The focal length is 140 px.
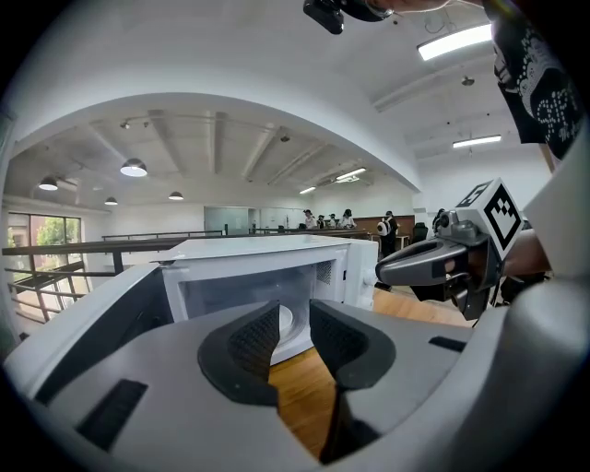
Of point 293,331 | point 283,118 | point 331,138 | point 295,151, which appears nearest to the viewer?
point 293,331

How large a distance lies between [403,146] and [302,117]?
3.13 m

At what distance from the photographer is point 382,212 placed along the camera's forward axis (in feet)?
13.99

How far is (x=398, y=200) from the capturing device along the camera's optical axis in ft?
12.68

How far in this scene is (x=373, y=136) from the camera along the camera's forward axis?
1832 millimetres

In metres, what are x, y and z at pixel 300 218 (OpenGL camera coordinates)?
(0.253, 0.616, -5.148)

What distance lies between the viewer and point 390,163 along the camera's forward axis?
2.08 meters

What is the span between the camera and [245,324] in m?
0.07

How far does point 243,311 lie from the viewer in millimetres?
90

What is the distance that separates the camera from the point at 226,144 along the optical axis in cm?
315.6

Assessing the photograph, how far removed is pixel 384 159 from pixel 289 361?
2.82 metres

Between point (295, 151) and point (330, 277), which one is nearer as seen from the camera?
point (330, 277)

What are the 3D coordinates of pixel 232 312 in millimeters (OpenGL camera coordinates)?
(-42, -54, -84)

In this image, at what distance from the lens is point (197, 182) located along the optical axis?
407.9 centimetres

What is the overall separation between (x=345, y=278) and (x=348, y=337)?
258 millimetres

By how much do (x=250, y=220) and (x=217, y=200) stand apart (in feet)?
4.56

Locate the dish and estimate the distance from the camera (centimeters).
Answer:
(286,319), 25.9 centimeters

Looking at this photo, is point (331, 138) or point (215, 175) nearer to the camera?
point (331, 138)
